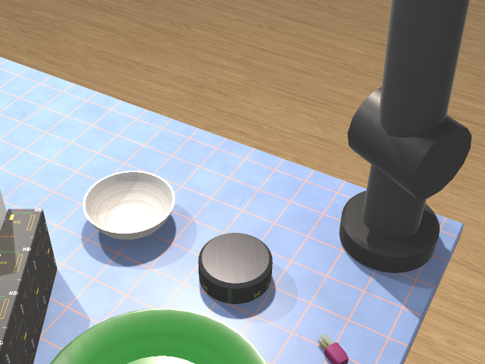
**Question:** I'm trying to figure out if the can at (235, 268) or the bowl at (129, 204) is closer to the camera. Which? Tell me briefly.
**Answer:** Going with the can.

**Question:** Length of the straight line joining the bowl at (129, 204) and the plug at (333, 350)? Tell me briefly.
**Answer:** Close to 13.0 inches.

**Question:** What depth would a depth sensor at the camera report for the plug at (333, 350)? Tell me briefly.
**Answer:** 28.6 inches, roughly.

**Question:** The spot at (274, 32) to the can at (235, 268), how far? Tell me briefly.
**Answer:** Roughly 93.5 inches.

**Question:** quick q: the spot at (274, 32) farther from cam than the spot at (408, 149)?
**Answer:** Yes.

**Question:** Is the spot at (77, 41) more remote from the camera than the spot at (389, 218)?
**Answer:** Yes.

